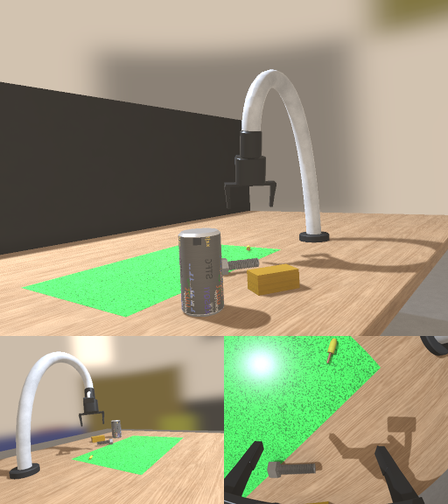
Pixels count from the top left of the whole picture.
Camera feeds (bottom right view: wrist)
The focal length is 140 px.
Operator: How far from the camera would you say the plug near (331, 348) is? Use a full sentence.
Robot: The estimated depth of the plug near (331, 348) from the camera is 20.1 cm.
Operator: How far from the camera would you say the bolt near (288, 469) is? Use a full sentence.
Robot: The estimated depth of the bolt near (288, 469) from the camera is 23.1 cm.
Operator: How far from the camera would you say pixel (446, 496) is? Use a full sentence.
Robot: The estimated depth of pixel (446, 496) from the camera is 127.6 cm.
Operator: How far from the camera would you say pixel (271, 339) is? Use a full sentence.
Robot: The estimated depth of pixel (271, 339) from the camera is 19.6 cm.
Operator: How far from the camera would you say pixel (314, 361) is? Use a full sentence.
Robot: The estimated depth of pixel (314, 361) from the camera is 21.4 cm.
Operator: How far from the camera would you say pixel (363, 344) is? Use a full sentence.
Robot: The estimated depth of pixel (363, 344) from the camera is 21.4 cm.
